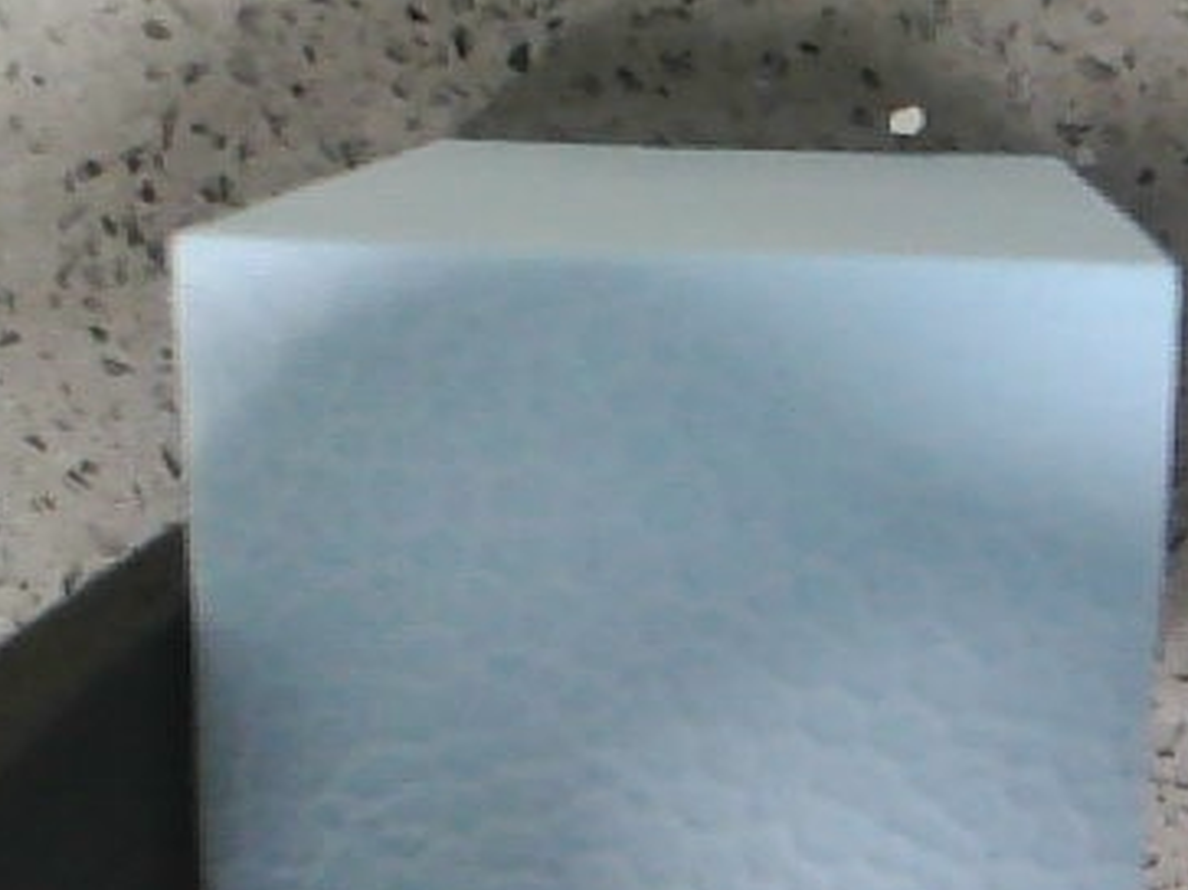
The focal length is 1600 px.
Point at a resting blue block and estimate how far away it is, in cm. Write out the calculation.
Position in the image: (679, 512)
Edges: (198, 618), (1156, 618)
Apparent size = 1156 - 198 = 958 px
Actual size ~ 5.8 cm
Distance from the camera = focal length * actual size / apparent size = 1600 * 5.8 / 958 = 9.7 cm
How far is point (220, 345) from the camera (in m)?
0.10
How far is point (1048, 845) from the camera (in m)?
0.10
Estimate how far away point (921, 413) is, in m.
0.10
